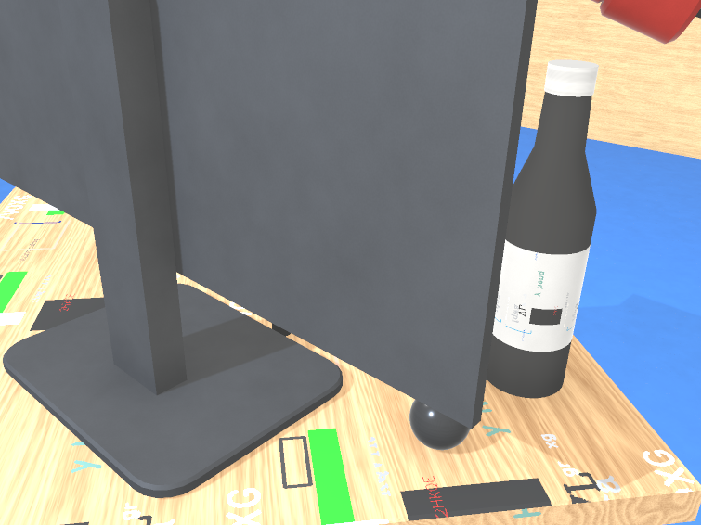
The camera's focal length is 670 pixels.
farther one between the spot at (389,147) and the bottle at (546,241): The bottle at (546,241).
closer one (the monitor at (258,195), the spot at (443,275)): The spot at (443,275).
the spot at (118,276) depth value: 44.3 centimetres.
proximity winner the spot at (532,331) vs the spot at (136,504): The spot at (136,504).
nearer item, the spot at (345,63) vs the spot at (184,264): The spot at (345,63).
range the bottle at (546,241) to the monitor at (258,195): 19.2 centimetres.
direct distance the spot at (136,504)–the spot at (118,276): 14.5 centimetres.
